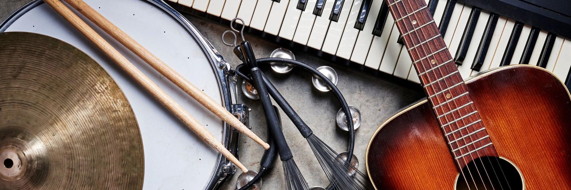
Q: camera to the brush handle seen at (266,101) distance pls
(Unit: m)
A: 0.546 meters
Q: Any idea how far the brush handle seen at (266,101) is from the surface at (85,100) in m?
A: 0.224 meters
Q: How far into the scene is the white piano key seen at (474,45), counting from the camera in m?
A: 0.579 meters
